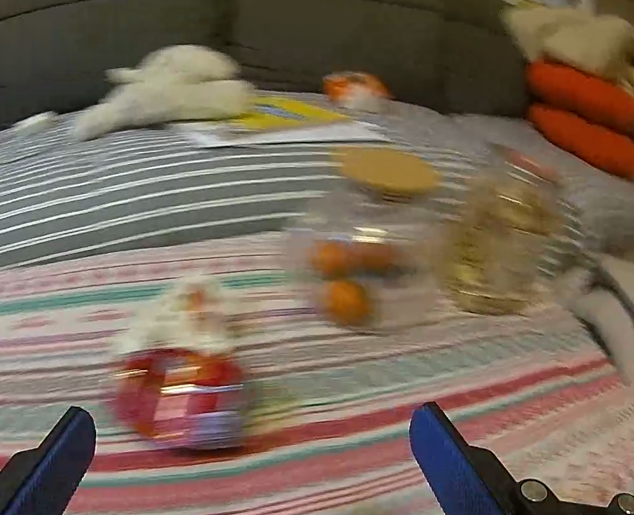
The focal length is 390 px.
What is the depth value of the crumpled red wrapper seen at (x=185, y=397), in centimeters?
21.2 centimeters
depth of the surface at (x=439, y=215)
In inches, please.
12.2 inches
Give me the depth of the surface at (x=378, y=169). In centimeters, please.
29.3 centimeters
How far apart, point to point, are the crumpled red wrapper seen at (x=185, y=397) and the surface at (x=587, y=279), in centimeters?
80.8 centimeters
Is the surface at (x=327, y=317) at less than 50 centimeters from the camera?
yes
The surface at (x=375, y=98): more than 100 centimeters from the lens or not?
no
